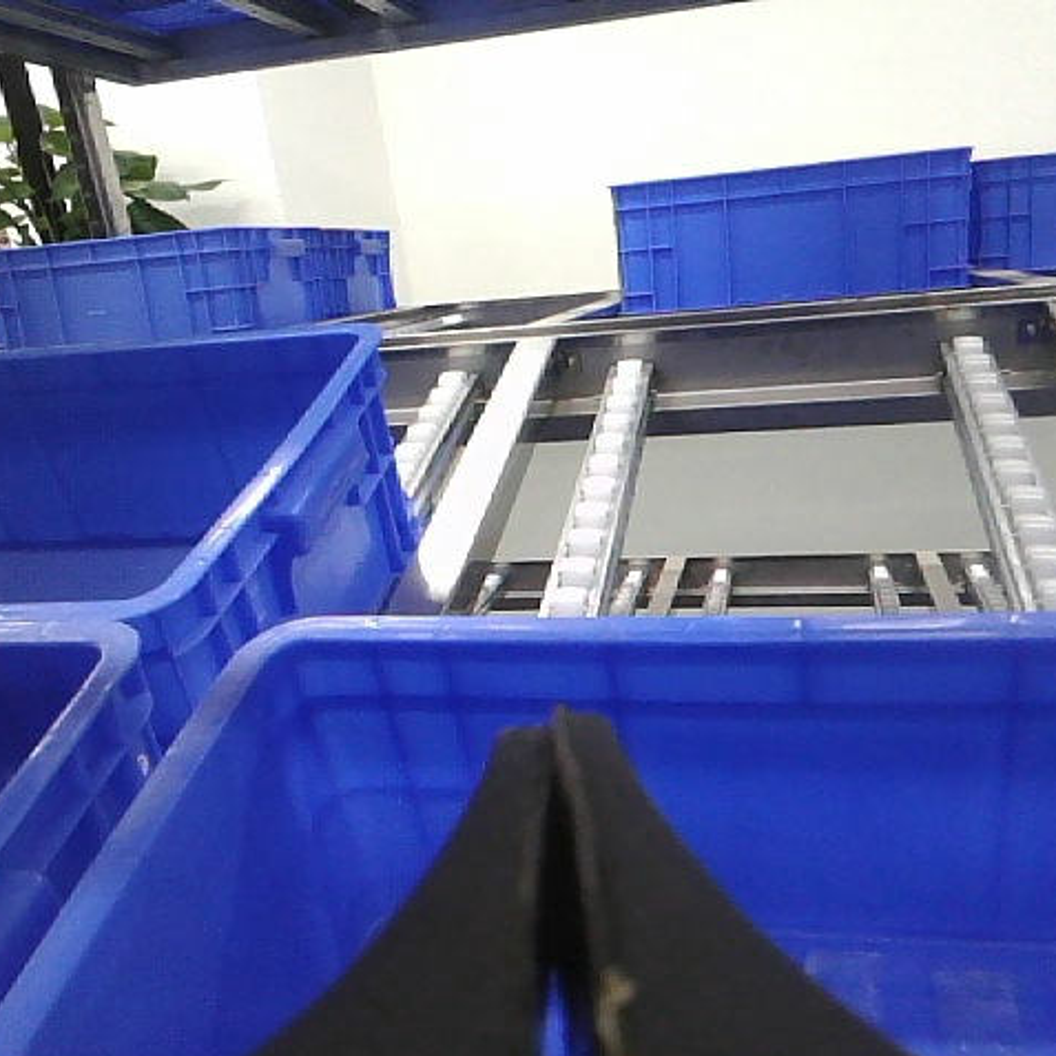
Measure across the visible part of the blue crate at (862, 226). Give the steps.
Real size ≈ 37.9 cm
Edge pixels: (621, 249), (967, 216)
Size in pixels = sqrt((967 - 621)^2 + (249 - 216)^2) = 348 px
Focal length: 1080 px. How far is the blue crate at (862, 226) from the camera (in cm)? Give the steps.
Depth = focal length * real size / size in pixels = 1080 * 37.9 / 348 = 117.6 cm
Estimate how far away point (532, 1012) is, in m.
0.067
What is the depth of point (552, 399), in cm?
99.4
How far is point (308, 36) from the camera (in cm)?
170.5
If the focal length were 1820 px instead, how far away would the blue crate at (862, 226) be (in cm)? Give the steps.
Depth = focal length * real size / size in pixels = 1820 * 37.9 / 348 = 198.2 cm
